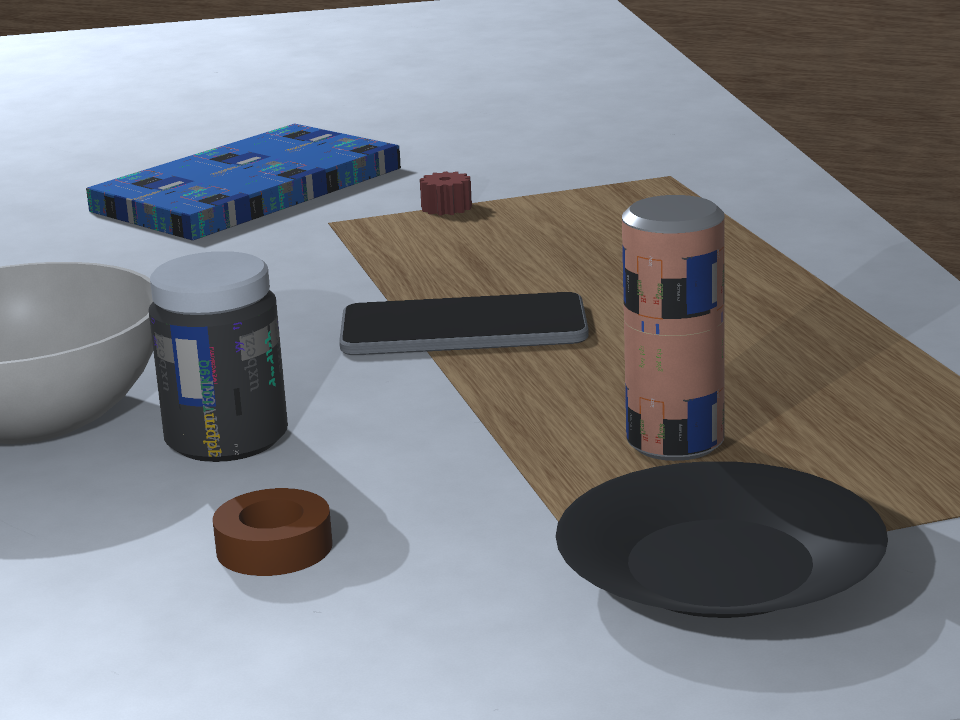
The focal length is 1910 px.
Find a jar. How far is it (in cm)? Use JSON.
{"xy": [217, 356], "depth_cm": 102.0}
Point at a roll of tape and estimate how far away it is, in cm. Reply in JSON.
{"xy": [272, 531], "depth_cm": 92.7}
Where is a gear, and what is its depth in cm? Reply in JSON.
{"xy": [445, 193], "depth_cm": 143.3}
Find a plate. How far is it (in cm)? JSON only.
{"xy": [721, 538], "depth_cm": 92.8}
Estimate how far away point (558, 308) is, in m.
1.219
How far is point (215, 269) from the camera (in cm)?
103.7
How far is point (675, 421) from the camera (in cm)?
100.8
